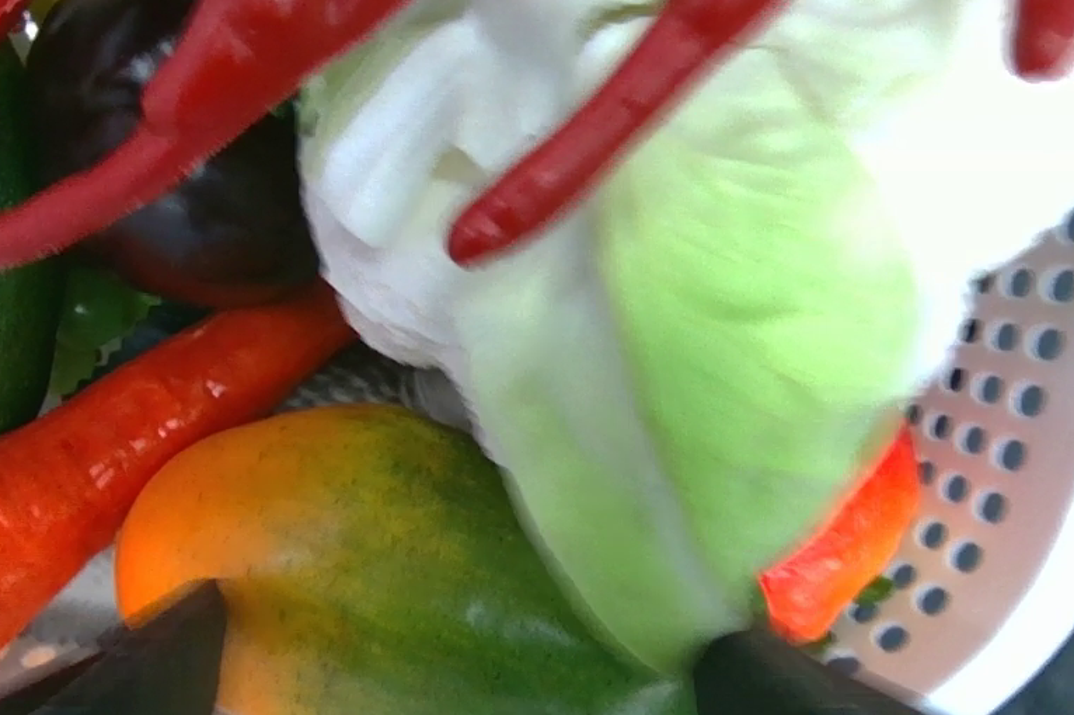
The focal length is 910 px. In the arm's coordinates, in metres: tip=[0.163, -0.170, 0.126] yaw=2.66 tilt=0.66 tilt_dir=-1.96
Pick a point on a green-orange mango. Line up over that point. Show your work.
Green-orange mango: pixel (394, 592)
Where the gripper would land: (458, 609)
Offset right in the picture: about -0.010 m
Offset up in the picture: about 0.004 m
Picture right, in the arm's axes = (cos(yaw), sin(yaw)) = (cos(2.66), sin(2.66)) = (-0.886, 0.463)
Picture up, in the arm's axes = (-sin(yaw), cos(yaw)) = (-0.463, -0.886)
Move = offset right * picture right + offset up * picture up = -0.010 * (-0.886, 0.463) + 0.004 * (-0.463, -0.886) = (0.007, -0.008) m
New position = tip + move = (0.163, -0.170) + (0.007, -0.008) = (0.170, -0.178) m
Length of the move = sqrt(0.007^2 + (-0.008)^2) = 0.011 m
Lined up to begin with (within 0.02 m)? 0.011 < 0.02, so yes
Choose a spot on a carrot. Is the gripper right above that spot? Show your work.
Carrot: pixel (16, 518)
Where the gripper would land: (458, 609)
Offset right in the picture: about -0.085 m
Offset up in the picture: about 0.009 m
Picture right, in the arm's axes = (cos(yaw), sin(yaw)) = (cos(2.66), sin(2.66)) = (-0.886, 0.463)
Picture up, in the arm's axes = (-sin(yaw), cos(yaw)) = (-0.463, -0.886)
Move = offset right * picture right + offset up * picture up = -0.085 * (-0.886, 0.463) + 0.009 * (-0.463, -0.886) = (0.071, -0.047) m
New position = tip + move = (0.163, -0.170) + (0.071, -0.047) = (0.234, -0.217) m
Length of the move = sqrt(0.071^2 + (-0.047)^2) = 0.085 m
Lined up (within 0.02 m)? 0.085 >= 0.02, so no
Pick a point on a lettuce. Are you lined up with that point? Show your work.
Lettuce: pixel (690, 338)
Where the gripper would land: (458, 609)
Offset right in the picture: about 0.027 m
Offset up in the picture: about 0.046 m
Picture right, in the arm's axes = (cos(yaw), sin(yaw)) = (cos(2.66), sin(2.66)) = (-0.886, 0.463)
Picture up, in the arm's axes = (-sin(yaw), cos(yaw)) = (-0.463, -0.886)
Move = offset right * picture right + offset up * picture up = 0.027 * (-0.886, 0.463) + 0.046 * (-0.463, -0.886) = (-0.045, -0.028) m
New position = tip + move = (0.163, -0.170) + (-0.045, -0.028) = (0.118, -0.198) m
Length of the move = sqrt((-0.045)^2 + (-0.028)^2) = 0.053 m
Lined up (within 0.02 m)? 0.053 >= 0.02, so no
